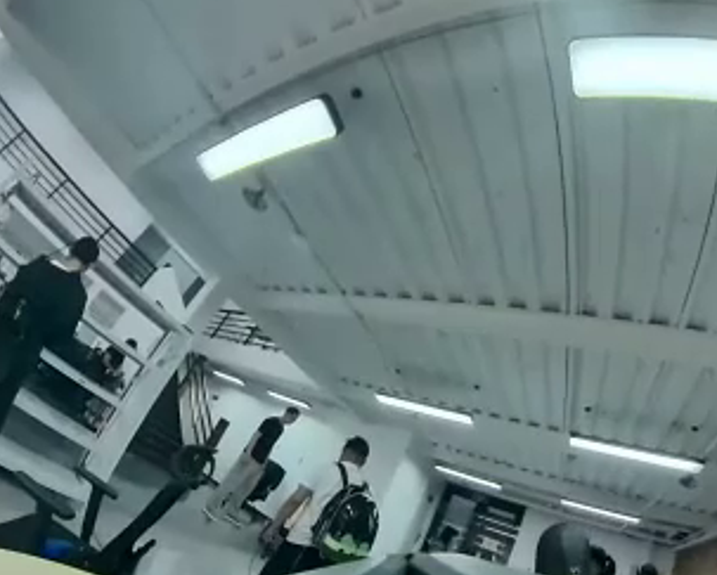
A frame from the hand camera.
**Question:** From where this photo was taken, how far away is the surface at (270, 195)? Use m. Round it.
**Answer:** 2.86 m.

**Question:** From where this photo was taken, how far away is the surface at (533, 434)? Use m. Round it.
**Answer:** 3.75 m.

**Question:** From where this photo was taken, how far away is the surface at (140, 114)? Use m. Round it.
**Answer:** 2.76 m.

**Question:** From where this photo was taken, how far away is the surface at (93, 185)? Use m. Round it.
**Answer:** 7.34 m.

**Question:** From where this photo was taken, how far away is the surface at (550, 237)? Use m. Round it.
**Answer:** 1.93 m.

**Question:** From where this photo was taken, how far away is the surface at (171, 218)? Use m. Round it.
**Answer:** 3.54 m.

